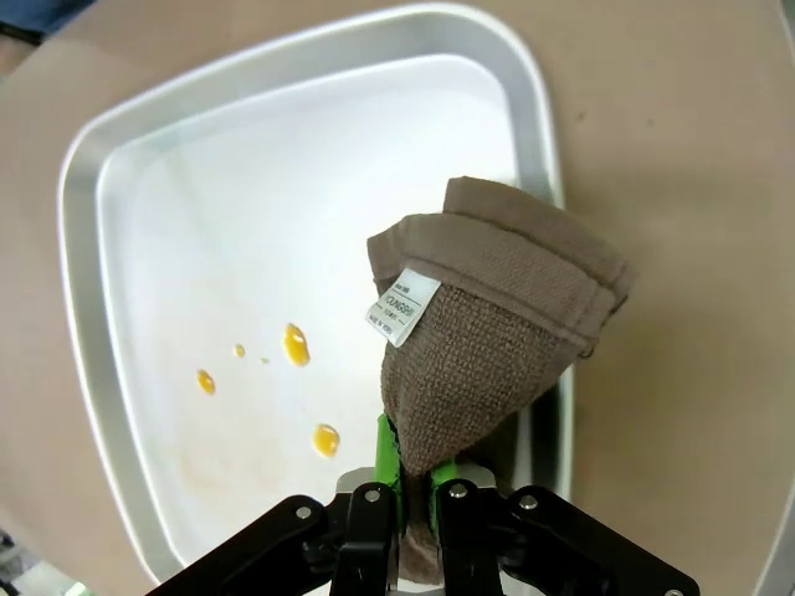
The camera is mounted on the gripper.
* **measured distance the white label located at <399, 309> to the metal tray located at <225, 195> (inches):** 6
* **farther one between the metal tray and the white label:** metal tray
